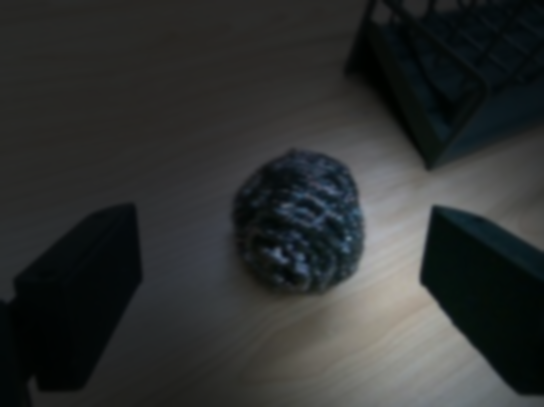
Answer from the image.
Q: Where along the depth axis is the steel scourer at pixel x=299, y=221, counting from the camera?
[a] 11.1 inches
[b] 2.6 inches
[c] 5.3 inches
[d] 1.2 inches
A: [c]
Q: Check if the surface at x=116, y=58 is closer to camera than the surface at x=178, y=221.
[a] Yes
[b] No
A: [b]
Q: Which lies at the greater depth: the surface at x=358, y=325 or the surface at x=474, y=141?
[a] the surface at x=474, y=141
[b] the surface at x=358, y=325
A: [a]
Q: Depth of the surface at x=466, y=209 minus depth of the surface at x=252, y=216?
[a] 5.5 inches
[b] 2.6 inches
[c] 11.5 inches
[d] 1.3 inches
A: [b]
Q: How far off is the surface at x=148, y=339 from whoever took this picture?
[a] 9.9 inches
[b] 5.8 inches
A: [b]
